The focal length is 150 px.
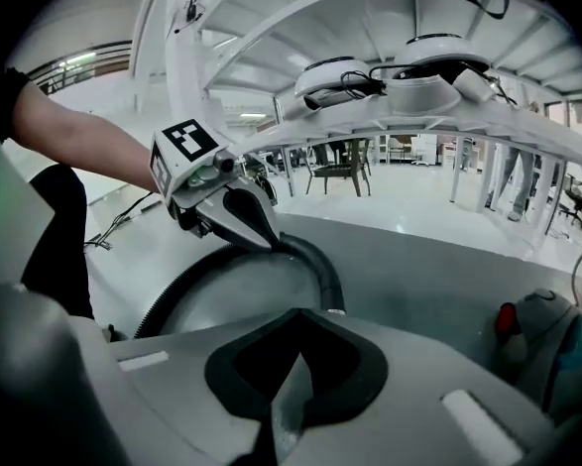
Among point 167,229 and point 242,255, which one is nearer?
point 242,255

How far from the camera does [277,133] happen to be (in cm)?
45.3

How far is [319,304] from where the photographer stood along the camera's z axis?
22.3 centimetres

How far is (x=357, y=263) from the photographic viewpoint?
28.5 centimetres

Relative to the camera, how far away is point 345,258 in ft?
1.00

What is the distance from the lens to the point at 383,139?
3.30 metres

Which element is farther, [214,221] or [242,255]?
[242,255]

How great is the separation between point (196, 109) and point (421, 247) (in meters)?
1.10

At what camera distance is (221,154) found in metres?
0.16

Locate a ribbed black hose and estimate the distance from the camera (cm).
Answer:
(167,298), 25.5 cm

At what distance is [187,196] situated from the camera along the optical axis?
0.493 feet

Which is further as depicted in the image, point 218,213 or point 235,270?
point 235,270

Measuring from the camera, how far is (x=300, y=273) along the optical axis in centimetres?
29.2

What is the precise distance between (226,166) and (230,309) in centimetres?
23.2

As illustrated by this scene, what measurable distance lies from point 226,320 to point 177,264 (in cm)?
30.9

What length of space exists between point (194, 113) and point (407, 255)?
1.07 meters

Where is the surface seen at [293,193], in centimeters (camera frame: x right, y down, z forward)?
(2.4, -34.5, 129.6)

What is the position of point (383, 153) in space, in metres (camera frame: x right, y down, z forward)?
(2.590, -2.289, 3.524)
